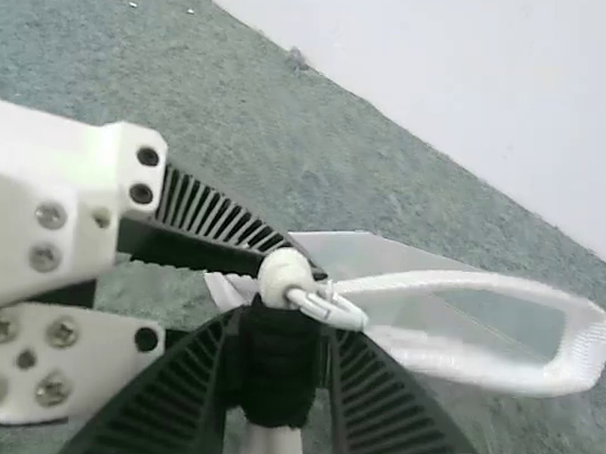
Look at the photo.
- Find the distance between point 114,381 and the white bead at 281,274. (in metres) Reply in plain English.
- That's roughly 0.043 m.
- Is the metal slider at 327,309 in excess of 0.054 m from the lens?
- Yes.
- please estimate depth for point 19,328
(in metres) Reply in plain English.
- Roughly 0.100 m from the viewpoint.
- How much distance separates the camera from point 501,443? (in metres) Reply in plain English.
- Approximately 0.290 m.
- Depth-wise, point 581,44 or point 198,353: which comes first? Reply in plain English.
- Should be point 198,353.
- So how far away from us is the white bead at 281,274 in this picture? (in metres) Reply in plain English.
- Roughly 0.113 m.
